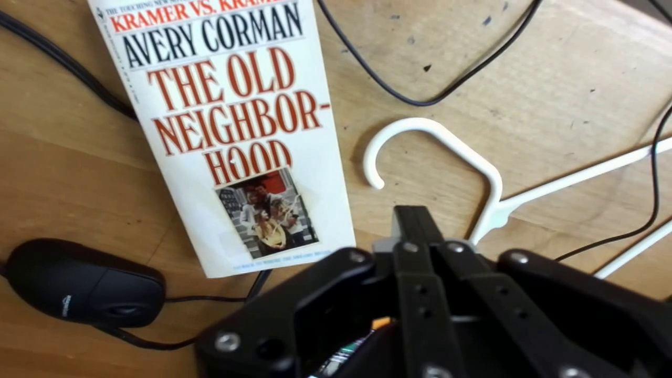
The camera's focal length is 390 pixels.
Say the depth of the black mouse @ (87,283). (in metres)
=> About 0.263 m from the camera.
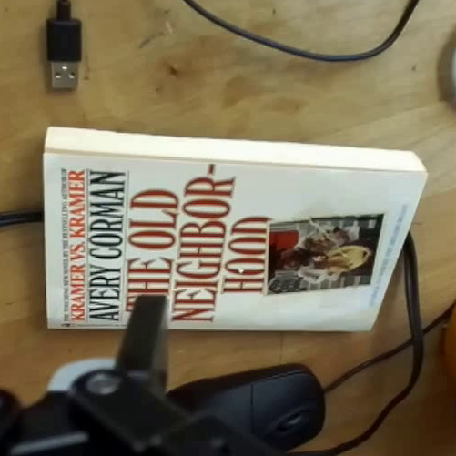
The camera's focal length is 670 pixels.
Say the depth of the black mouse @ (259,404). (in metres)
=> About 0.380 m from the camera.
